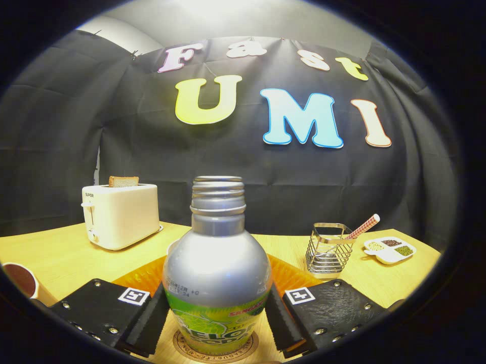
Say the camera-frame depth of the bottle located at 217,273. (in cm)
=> 6.6
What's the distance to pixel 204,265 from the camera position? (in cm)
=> 6.8
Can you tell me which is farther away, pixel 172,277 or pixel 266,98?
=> pixel 266,98
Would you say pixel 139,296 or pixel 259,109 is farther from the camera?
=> pixel 259,109
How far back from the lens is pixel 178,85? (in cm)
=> 61.2
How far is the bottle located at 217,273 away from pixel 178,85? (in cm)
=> 83.9
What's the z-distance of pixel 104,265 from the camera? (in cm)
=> 17.5
